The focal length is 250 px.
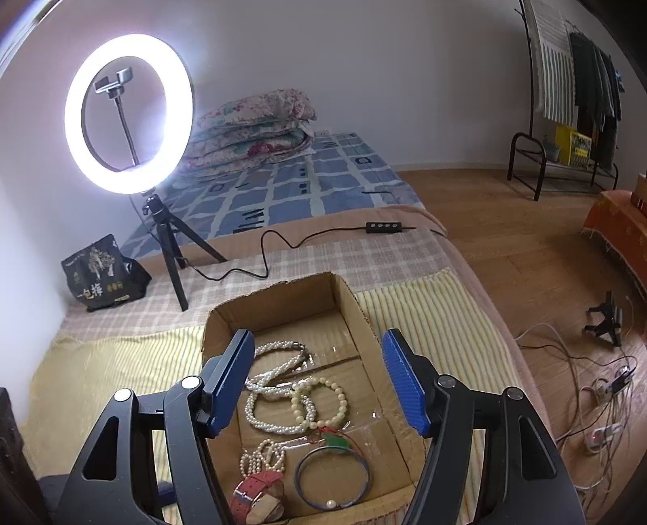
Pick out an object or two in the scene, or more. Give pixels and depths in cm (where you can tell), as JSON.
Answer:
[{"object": "cream bead bracelet", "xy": [319, 397]}, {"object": "striped yellow bedcover", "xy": [437, 316], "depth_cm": 29.0}, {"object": "single pearl", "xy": [331, 503]}, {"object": "cardboard box", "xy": [360, 320], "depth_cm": 25.3}]

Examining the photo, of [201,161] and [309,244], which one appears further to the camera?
[201,161]

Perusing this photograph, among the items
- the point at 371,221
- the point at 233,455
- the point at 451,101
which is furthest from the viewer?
the point at 451,101

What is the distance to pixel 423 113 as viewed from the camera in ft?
4.09

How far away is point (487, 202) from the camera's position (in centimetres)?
110.2

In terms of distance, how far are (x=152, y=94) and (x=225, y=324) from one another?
323mm

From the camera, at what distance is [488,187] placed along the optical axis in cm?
123.2

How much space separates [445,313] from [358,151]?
0.89 m

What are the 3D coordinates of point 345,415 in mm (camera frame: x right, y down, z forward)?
(28, 149, 222)

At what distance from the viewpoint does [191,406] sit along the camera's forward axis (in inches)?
2.43

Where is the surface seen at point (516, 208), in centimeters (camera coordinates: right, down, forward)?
(109.1, -33.3, 102.3)

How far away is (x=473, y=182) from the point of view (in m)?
1.29

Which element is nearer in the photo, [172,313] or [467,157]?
[172,313]

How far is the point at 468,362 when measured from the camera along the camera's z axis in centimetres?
23.5

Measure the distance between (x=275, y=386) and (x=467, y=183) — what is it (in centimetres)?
157.7

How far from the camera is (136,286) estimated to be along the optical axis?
41.8 cm

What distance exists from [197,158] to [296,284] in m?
0.97

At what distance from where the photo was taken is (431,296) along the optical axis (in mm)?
315
